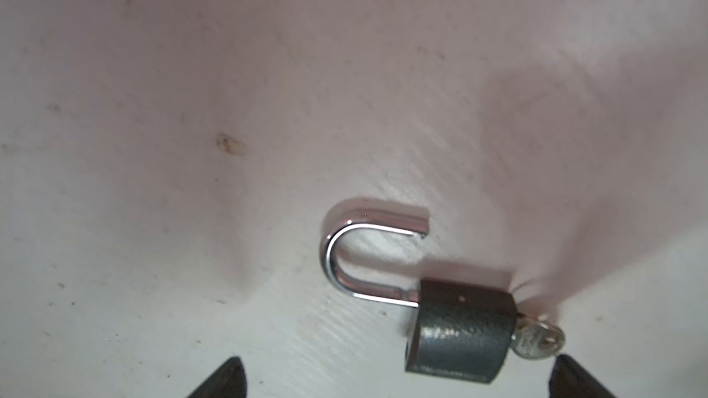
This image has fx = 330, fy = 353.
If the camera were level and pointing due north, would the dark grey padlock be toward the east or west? east
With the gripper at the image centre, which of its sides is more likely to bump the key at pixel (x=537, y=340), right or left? right
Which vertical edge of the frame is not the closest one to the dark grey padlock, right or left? left
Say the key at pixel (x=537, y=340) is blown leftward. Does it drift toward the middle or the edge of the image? the middle
